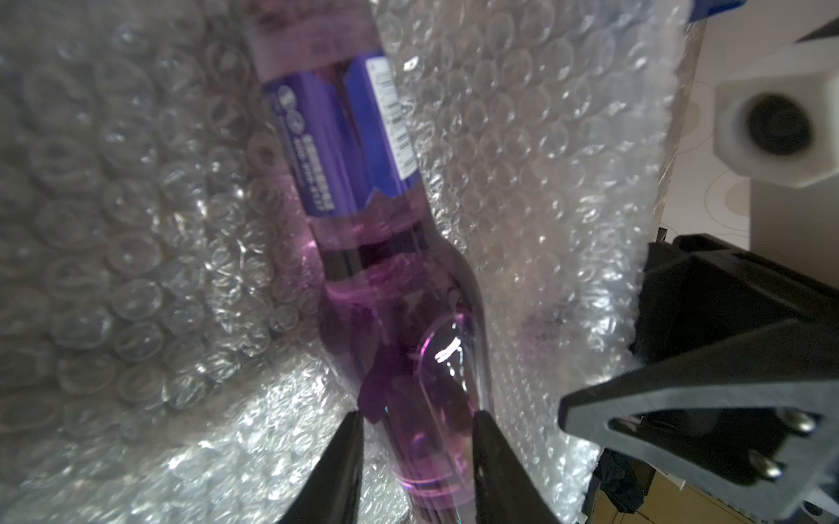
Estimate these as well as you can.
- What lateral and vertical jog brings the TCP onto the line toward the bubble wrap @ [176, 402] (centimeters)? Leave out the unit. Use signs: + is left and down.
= (+7.1, -1.3)
